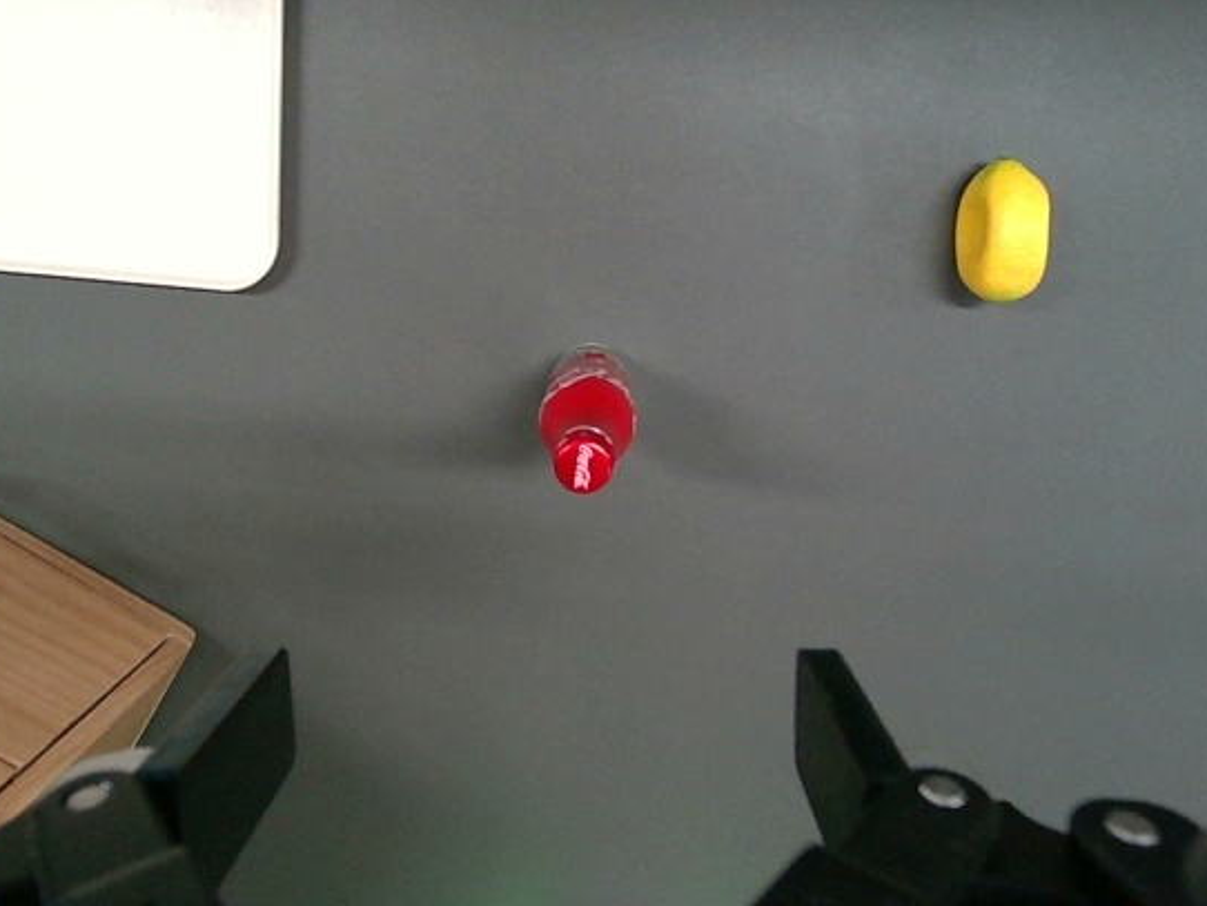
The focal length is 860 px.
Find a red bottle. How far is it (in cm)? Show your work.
Position in the image: (589, 410)
Edges: (540, 419), (635, 419)
Apparent size = 635 - 540 = 95 px
True size ≈ 5.1 cm
Depth = focal length * true size / apparent size = 860 * 5.1 / 95 = 46.2 cm
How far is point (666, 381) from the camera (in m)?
0.57
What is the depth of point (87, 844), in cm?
9.1
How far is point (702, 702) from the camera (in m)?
0.62
